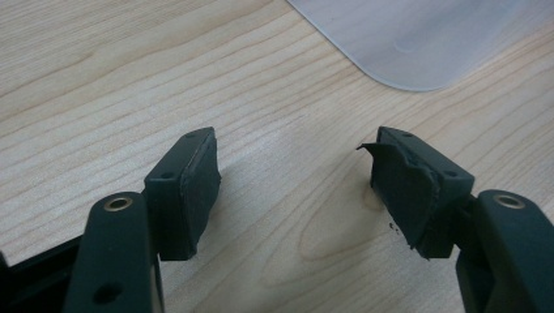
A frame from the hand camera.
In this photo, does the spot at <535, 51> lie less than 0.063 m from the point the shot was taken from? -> no
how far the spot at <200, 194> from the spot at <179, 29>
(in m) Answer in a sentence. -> I get 0.103 m.
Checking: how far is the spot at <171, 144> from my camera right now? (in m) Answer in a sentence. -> It's about 0.116 m away.
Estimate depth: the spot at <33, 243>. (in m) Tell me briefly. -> 0.099 m or so.
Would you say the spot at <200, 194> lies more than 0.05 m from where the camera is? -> yes
